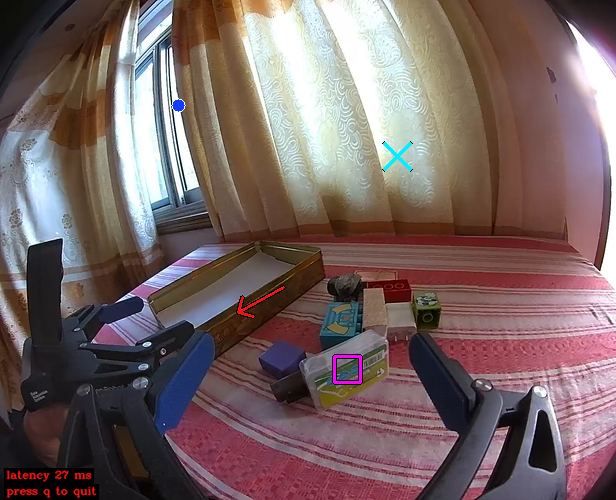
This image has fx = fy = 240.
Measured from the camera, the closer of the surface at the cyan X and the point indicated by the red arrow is the point indicated by the red arrow.
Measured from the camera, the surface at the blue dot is 788 mm away.
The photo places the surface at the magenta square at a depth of 183 mm.
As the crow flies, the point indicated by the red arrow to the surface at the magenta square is 166 mm.
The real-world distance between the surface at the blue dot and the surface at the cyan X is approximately 1010 mm.
